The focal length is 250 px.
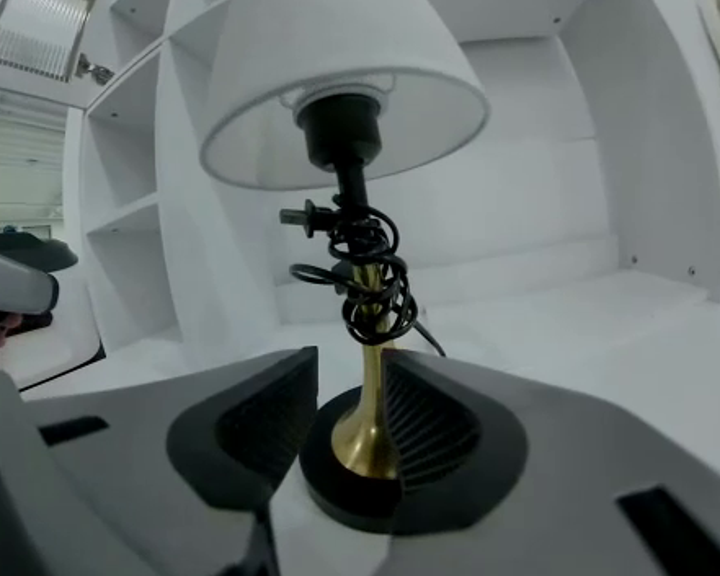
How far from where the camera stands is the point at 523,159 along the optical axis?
0.37m

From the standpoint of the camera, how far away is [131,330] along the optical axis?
1.331ft

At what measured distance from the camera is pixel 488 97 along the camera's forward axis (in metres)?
0.35

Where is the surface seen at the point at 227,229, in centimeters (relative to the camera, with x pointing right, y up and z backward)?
(-21.7, 9.0, -36.4)

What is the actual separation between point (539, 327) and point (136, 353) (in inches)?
26.20

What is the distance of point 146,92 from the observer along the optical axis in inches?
10.47

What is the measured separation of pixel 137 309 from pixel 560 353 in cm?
71.1

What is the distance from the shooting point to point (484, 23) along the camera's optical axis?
0.851ft

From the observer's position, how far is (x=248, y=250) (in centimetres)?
42.2

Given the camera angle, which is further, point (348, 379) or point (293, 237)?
point (293, 237)

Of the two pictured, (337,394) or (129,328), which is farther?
(129,328)

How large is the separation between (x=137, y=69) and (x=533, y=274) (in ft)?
2.52

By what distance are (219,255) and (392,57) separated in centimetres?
37.0

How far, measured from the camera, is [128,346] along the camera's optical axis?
1.301ft

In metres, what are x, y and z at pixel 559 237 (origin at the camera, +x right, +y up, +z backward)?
(0.377, 0.078, -0.393)

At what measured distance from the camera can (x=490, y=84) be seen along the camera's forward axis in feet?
1.12

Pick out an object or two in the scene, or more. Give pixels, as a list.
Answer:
- black cord (358,256)
- white desk (701,363)
